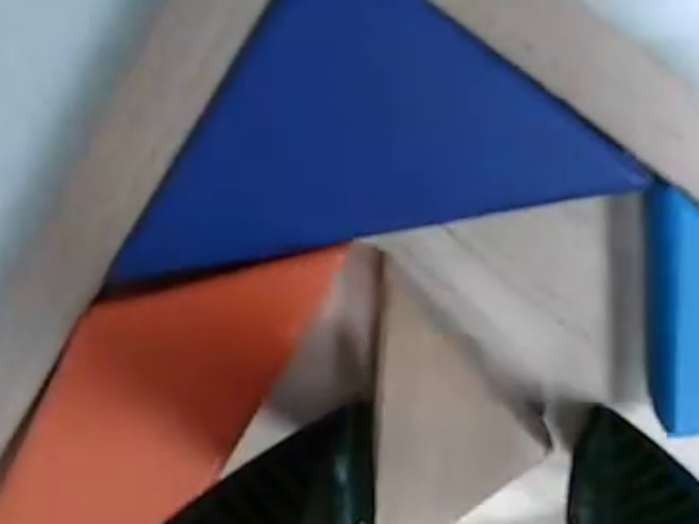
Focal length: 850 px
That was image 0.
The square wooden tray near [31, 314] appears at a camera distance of 11.6 cm.
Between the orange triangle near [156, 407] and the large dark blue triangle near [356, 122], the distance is 4.8 cm.
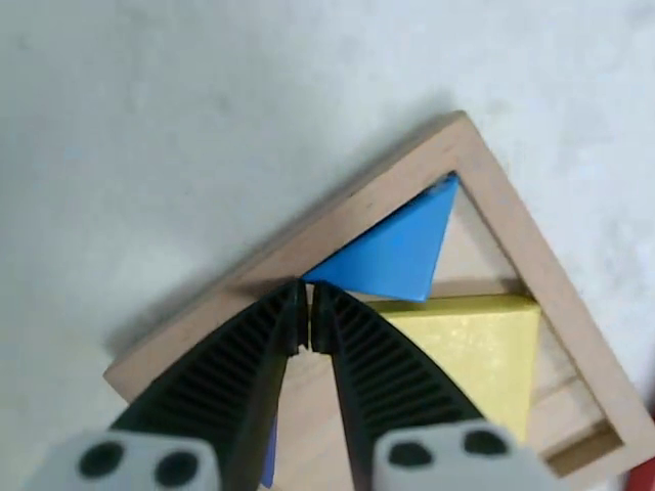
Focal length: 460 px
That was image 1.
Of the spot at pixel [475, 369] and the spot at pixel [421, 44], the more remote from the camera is the spot at pixel [475, 369].
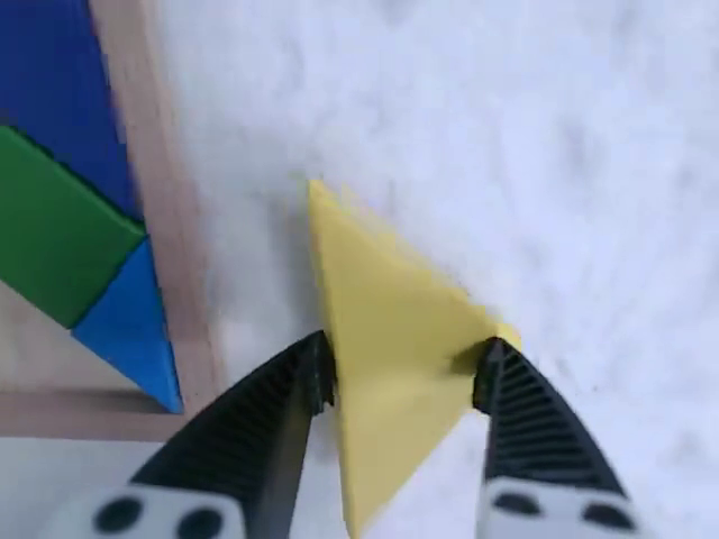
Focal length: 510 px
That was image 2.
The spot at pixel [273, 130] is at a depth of 11.1 cm.
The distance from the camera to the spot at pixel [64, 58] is 9.9 cm.
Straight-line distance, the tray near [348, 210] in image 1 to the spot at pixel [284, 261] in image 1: 2.3 cm.
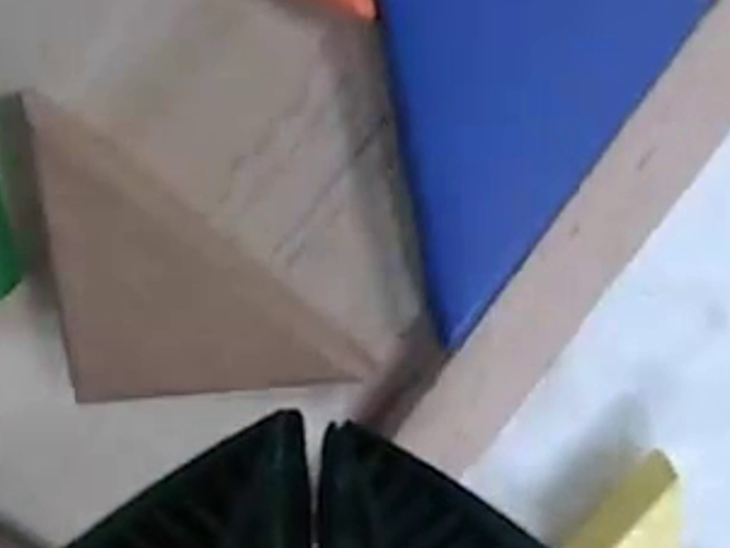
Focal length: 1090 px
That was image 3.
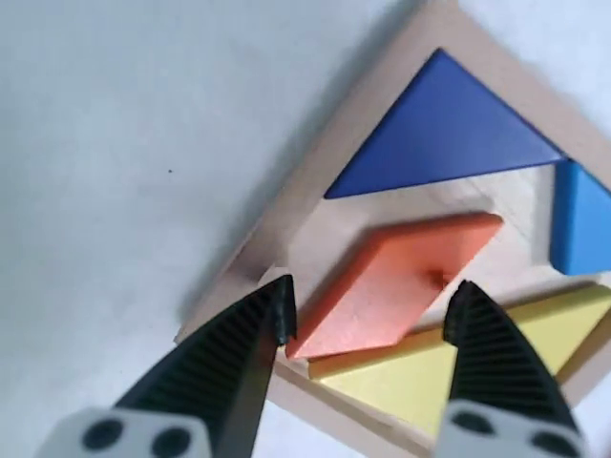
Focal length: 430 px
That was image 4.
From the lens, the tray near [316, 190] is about 12.5 cm away.
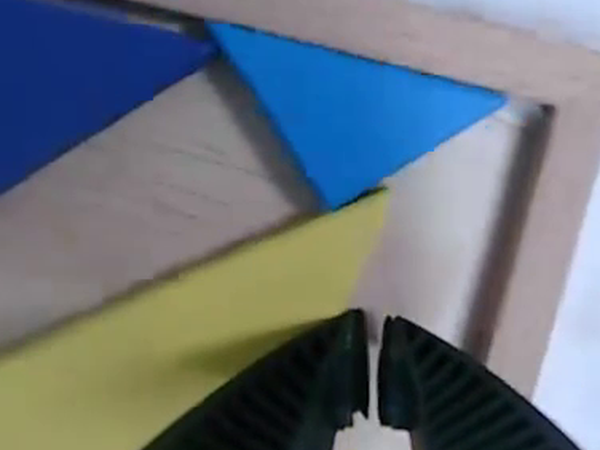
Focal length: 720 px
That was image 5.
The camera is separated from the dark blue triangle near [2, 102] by 12.0 cm.
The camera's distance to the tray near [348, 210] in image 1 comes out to 12.5 cm.
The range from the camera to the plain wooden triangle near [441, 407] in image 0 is 11.9 cm.
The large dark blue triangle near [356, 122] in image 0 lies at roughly 10.4 cm from the camera.
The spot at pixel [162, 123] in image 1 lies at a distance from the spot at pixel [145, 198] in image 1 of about 2.1 cm.
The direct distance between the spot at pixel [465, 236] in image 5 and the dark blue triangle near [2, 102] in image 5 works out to 7.8 cm.
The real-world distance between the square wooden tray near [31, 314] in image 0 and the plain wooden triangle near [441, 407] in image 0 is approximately 5.6 cm.
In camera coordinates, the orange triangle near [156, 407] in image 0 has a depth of 11.8 cm.
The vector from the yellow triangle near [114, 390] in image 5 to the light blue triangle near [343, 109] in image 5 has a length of 6.3 cm.
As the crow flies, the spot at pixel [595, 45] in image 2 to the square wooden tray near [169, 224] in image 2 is 9.6 cm.
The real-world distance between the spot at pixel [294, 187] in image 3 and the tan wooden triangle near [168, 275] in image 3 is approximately 1.8 cm.
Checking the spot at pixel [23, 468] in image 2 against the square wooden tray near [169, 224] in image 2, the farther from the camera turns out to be the spot at pixel [23, 468] in image 2.
